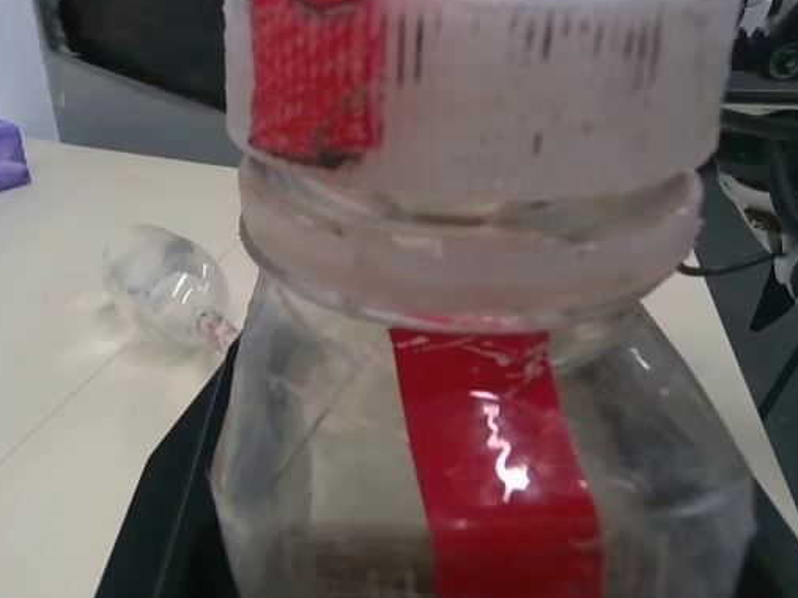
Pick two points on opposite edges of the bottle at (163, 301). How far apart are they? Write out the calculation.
Physical size: about 6.3 cm
Edges: (138, 329), (207, 253)
Apparent size = sqrt((207 - 138)^2 + (329 - 253)^2) = 103 px
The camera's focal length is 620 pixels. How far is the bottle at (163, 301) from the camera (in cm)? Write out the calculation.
Depth = focal length * physical size / apparent size = 620 * 6.3 / 103 = 37.9 cm
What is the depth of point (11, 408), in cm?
34.7
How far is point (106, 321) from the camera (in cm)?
42.4
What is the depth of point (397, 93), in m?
0.060
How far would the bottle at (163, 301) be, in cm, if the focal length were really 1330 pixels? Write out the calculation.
Depth = focal length * physical size / apparent size = 1330 * 6.3 / 103 = 81.3 cm
